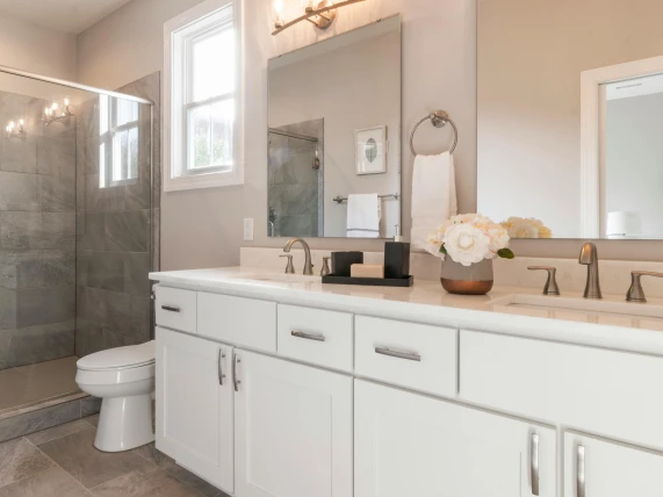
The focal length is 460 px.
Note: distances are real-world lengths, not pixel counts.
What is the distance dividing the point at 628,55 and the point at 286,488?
1.66 metres

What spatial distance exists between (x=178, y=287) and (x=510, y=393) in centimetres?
127

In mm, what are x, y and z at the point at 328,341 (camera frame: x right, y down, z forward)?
(-14, 275, 1369)

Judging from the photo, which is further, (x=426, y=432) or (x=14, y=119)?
(x=14, y=119)

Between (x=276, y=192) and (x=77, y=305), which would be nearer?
(x=276, y=192)

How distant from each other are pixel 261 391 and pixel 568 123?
130 centimetres

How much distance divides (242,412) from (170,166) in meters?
1.79

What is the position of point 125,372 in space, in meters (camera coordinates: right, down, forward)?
(-0.97, 0.58, 2.09)

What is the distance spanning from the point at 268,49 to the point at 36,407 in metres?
2.24

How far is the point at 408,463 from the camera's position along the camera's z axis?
1212 mm

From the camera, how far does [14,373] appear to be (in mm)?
2654

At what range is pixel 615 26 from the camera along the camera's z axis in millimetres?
1468

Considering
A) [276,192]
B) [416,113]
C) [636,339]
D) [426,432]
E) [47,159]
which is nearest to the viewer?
[636,339]

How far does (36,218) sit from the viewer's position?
2.81 meters

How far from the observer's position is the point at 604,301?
133cm

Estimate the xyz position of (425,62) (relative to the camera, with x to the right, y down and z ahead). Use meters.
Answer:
(0.35, -0.71, 1.81)

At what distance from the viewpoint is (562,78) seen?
1553 mm

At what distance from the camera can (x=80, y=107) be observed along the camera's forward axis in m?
2.83

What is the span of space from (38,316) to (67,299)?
0.20m

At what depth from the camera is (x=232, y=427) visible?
1.61m

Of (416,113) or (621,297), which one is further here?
(416,113)

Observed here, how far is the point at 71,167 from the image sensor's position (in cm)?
288

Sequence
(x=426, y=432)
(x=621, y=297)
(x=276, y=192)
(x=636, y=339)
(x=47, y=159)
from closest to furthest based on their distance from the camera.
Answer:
(x=636, y=339) < (x=426, y=432) < (x=621, y=297) < (x=276, y=192) < (x=47, y=159)
